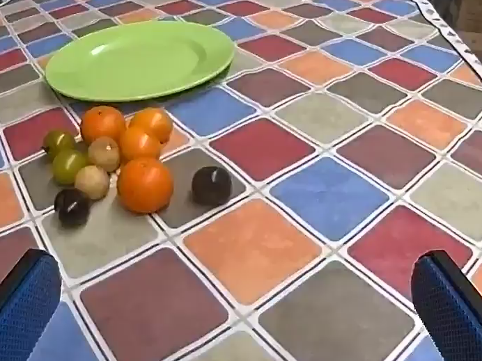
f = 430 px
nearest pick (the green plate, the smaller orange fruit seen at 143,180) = smaller orange fruit
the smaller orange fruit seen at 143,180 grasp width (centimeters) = 4
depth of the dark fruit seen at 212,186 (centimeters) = 30
